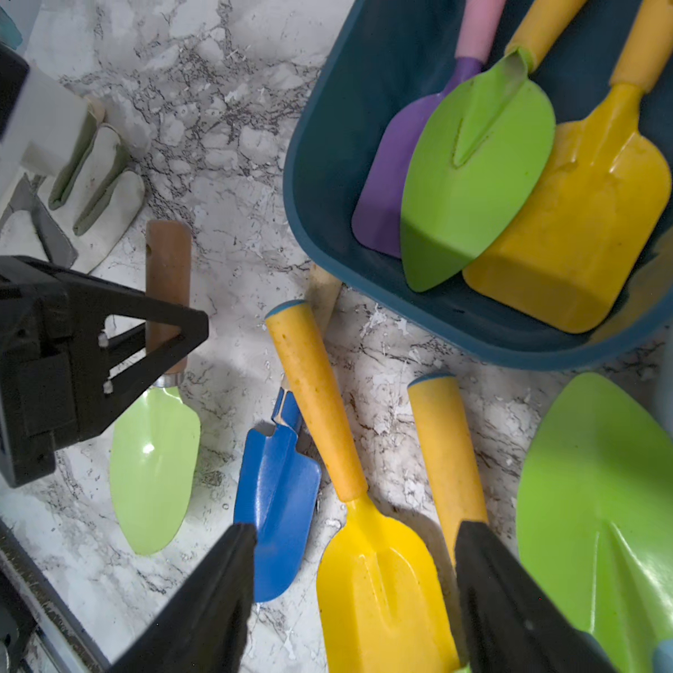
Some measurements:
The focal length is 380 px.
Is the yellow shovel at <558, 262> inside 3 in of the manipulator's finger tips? No
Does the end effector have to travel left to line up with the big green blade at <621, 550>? No
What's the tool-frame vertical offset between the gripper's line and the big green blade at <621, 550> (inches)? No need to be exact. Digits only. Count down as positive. 2
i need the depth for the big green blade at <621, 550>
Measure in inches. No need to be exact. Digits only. 6
